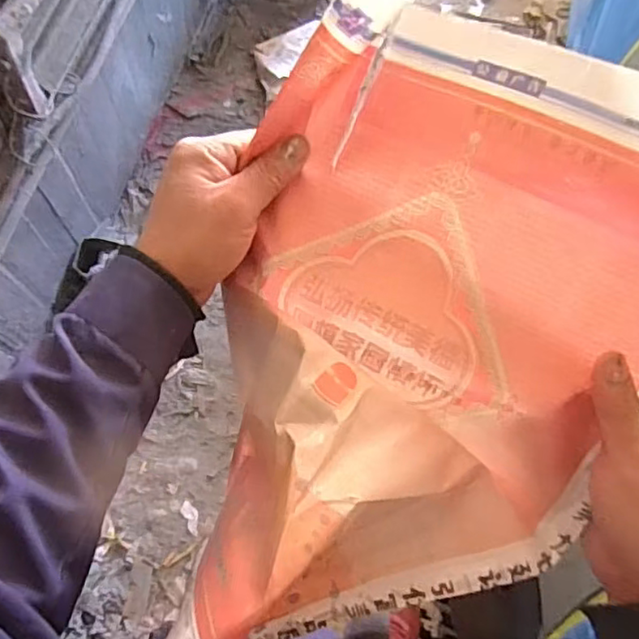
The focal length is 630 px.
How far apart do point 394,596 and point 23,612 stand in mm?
233

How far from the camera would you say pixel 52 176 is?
1223 mm

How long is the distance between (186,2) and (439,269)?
1.490 meters

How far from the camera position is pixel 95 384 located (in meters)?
0.358

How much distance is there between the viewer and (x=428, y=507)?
0.420 m

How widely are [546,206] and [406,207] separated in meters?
0.081

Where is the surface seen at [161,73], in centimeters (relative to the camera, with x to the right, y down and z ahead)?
(-41.8, -64.1, 159.1)

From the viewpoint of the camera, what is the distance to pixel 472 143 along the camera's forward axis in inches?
15.50

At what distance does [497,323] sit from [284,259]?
0.141 meters

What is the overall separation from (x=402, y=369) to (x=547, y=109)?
176mm

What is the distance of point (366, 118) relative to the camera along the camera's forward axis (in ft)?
1.360

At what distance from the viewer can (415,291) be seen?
409 mm

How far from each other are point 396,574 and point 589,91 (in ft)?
1.046

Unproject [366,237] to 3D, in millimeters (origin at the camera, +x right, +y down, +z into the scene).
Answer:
(28, -54, 416)

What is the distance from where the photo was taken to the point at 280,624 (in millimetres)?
418

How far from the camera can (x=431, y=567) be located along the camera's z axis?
425 mm

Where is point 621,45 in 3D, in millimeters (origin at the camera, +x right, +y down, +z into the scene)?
(527, -489, 1188)

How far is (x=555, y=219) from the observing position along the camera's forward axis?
0.389m
